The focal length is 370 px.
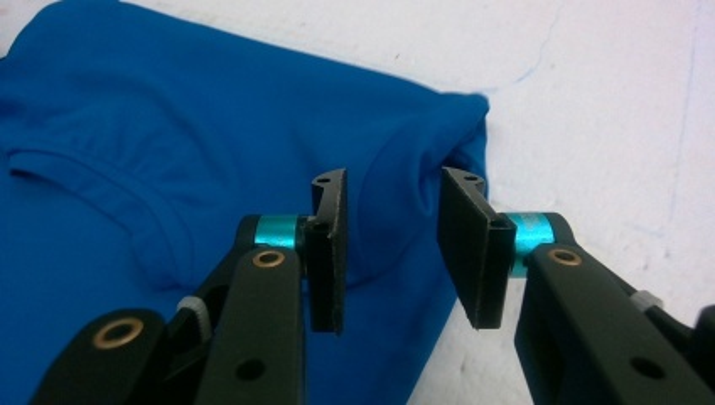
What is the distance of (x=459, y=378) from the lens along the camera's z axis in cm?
12.3

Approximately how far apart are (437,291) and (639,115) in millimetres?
138

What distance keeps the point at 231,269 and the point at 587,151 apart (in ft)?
0.546

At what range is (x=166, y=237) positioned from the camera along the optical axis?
15.8cm

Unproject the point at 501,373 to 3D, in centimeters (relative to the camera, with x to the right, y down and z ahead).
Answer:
(4.9, 5.7, 12.2)

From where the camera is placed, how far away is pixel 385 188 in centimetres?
16.1

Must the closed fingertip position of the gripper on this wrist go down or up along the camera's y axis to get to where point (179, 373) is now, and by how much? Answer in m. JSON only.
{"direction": "down", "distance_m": 0.018}

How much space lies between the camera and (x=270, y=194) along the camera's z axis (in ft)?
0.551

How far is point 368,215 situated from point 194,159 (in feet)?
0.311

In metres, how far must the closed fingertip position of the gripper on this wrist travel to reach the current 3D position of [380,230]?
0.037

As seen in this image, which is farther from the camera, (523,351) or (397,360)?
(397,360)

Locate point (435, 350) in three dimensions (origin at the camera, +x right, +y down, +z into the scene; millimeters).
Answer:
(28, 52, 128)

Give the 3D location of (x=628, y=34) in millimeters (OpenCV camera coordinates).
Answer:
(159, -98, 212)

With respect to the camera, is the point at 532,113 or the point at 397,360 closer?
the point at 397,360

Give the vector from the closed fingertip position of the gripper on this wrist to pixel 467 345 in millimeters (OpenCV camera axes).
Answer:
(30, 42, 16)

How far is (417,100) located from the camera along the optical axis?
188 mm

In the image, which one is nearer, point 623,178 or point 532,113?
point 623,178

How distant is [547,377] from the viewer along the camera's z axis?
6.7 centimetres

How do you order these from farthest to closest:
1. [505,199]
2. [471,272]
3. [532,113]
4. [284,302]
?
[532,113] > [505,199] > [471,272] > [284,302]

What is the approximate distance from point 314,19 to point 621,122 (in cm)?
19.4

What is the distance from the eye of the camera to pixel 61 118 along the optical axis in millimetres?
206

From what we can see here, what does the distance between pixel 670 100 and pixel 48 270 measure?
0.304m

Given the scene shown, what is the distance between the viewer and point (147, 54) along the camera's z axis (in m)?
0.221

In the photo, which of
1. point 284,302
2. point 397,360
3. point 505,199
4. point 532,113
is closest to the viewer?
point 284,302

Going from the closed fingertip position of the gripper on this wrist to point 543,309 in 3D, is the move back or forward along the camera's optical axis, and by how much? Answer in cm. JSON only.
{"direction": "back", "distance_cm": 4.5}

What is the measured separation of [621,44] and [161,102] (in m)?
0.263

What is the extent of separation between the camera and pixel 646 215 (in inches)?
5.84
